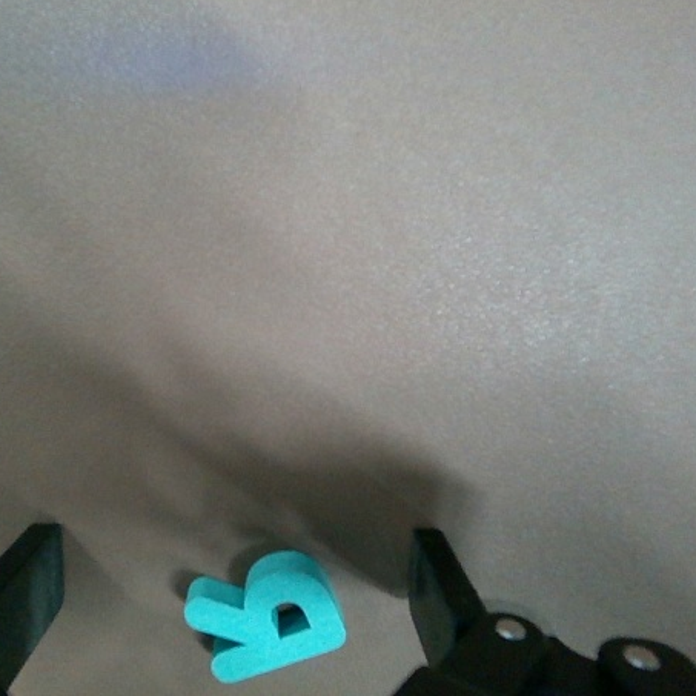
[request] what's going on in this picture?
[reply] a teal letter r lies on a plain greyish surface between the two black jaws of a gripper.
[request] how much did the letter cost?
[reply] can't tell from the photo.
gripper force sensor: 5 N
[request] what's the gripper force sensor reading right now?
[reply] it's reading 5 N.
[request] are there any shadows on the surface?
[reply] yes, there are dark shadows across it.
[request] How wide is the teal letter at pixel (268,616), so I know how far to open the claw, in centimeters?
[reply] Close to 3.1 cm.
